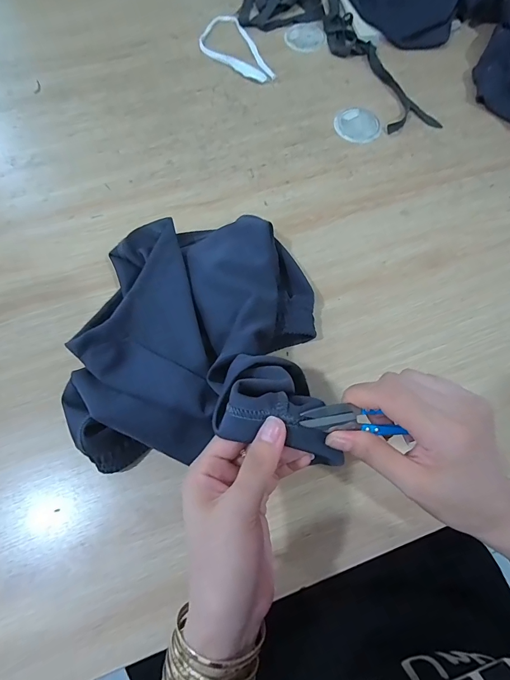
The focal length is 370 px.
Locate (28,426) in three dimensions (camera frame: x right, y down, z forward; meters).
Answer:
(-0.230, 0.088, 0.373)

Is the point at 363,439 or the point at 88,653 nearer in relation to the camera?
the point at 363,439

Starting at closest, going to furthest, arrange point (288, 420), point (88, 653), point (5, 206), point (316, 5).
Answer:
point (288, 420) < point (88, 653) < point (5, 206) < point (316, 5)

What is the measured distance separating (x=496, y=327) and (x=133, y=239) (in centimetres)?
42.4

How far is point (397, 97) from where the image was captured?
54.1cm

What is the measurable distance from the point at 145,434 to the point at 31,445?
14.6 cm

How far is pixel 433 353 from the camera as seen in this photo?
0.410 metres

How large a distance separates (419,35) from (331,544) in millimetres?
729

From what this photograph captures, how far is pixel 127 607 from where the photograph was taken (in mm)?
323

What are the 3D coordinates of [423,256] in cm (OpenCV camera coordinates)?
(20.6, -10.1, 45.1)

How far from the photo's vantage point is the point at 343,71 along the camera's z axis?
1.857ft

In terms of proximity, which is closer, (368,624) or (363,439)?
(363,439)

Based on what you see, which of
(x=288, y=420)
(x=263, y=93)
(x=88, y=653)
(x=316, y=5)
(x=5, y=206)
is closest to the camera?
(x=288, y=420)

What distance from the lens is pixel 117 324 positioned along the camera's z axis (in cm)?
33.4

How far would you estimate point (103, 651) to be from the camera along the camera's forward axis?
0.311 metres

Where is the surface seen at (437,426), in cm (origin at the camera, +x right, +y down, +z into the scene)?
(10.2, 4.8, 20.5)

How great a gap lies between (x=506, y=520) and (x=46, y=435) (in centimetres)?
39.2

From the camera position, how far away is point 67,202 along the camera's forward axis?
470mm

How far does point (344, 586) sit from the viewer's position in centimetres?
35.4

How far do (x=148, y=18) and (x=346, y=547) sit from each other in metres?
0.784

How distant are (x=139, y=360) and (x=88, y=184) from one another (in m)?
0.292

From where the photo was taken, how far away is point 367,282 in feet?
1.439
